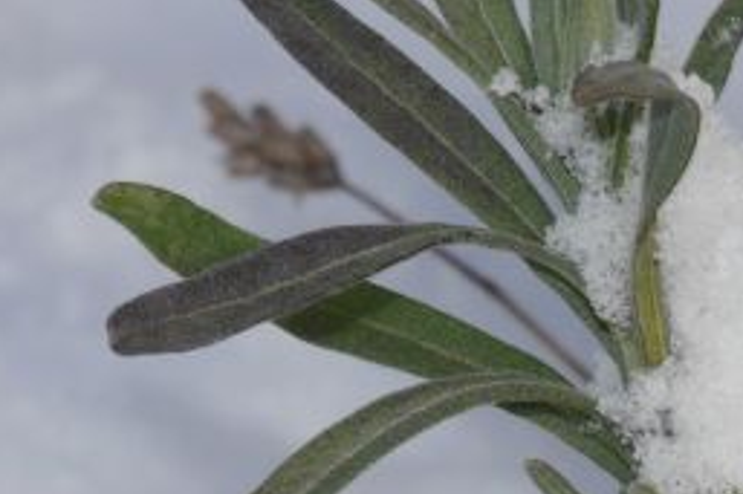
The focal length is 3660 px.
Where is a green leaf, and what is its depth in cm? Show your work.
Pixel: (357, 313)
Edges: (102, 192), (628, 457)
Size in the image = sqrt((628 - 102)^2 + (457 - 192)^2) = 589 px
Real size: about 3.7 cm
Depth = focal length * real size / size in the image = 3660 * 3.7 / 589 = 23.0 cm
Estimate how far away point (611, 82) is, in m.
0.210
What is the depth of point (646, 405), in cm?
22.8
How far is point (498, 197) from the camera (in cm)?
23.0
